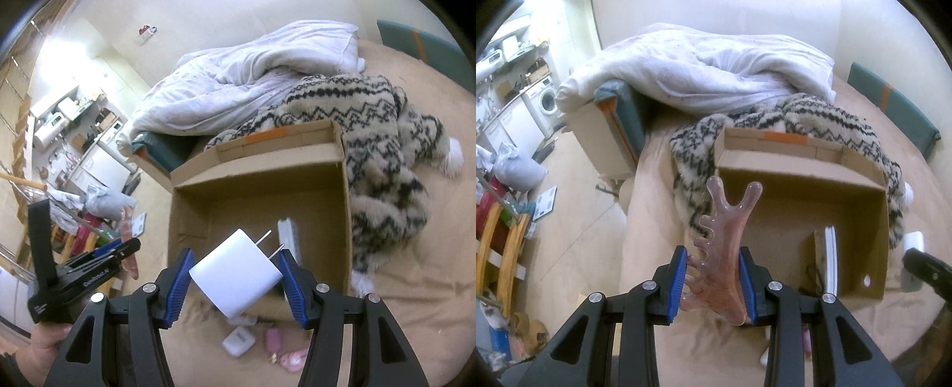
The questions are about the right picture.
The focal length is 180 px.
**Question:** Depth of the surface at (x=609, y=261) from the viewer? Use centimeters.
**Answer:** The range from the camera to the surface at (x=609, y=261) is 78.4 cm.

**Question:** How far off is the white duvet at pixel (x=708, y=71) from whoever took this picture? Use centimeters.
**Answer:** The white duvet at pixel (x=708, y=71) appears at a camera distance of 43.0 cm.

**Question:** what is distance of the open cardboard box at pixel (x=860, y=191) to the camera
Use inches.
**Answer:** Relative to the camera, the open cardboard box at pixel (x=860, y=191) sits at a depth of 8.8 in.

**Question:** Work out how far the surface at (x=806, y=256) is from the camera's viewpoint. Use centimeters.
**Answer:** The surface at (x=806, y=256) has a depth from the camera of 28.6 cm.

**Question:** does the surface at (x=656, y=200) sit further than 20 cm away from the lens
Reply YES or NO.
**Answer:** YES

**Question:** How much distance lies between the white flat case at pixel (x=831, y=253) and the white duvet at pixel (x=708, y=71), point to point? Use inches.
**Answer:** The Euclidean distance from the white flat case at pixel (x=831, y=253) to the white duvet at pixel (x=708, y=71) measures 21.0 in.

